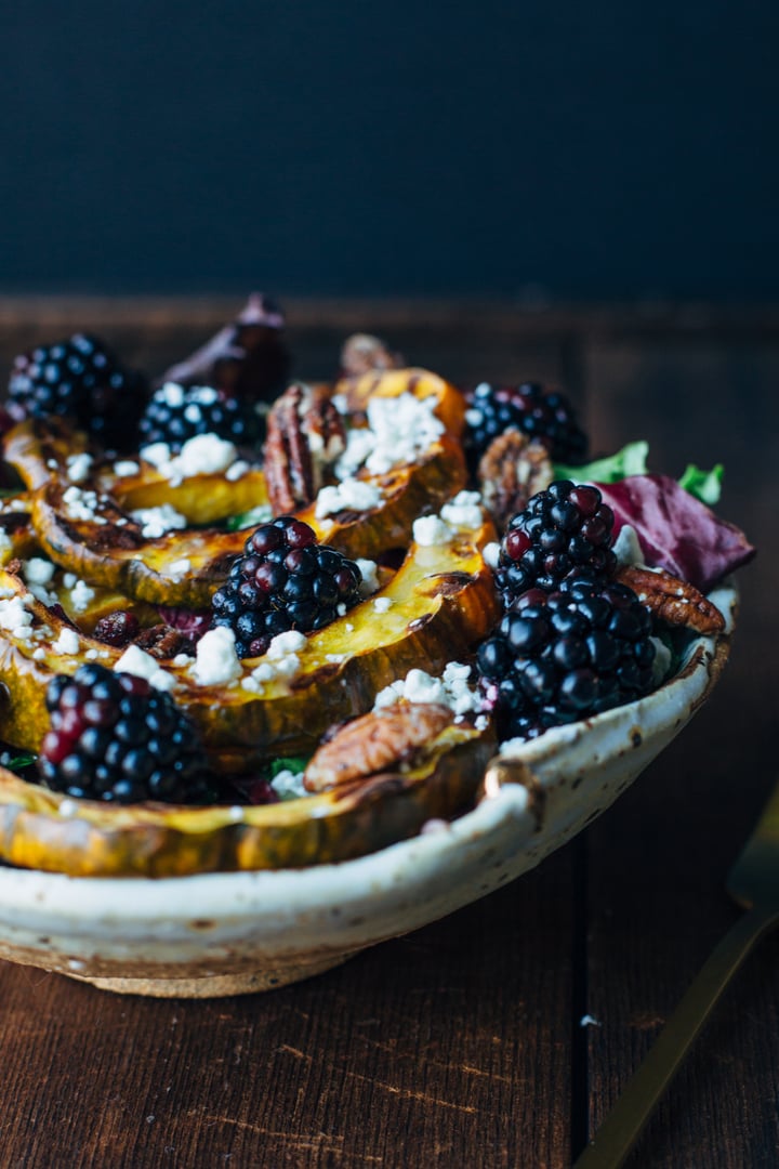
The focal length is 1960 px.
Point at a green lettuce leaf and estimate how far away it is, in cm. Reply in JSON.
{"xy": [608, 465], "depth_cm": 39.2}
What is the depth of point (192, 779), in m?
0.30
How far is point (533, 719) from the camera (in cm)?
31.0
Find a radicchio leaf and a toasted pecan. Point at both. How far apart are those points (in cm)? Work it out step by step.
Radicchio leaf: pixel (676, 528), depth ~ 35.6 cm
Toasted pecan: pixel (375, 743), depth ~ 29.8 cm
Offset in the image plane ~ 6.4 cm
Depth offset = 35.6 - 29.8 = 5.8 cm
Straight-line distance = sqrt(offset in the image plane**2 + depth offset**2) = sqrt(6.4**2 + 5.8**2) = 8.6 cm
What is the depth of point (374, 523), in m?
0.35
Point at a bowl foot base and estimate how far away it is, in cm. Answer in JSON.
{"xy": [214, 982], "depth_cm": 32.9}
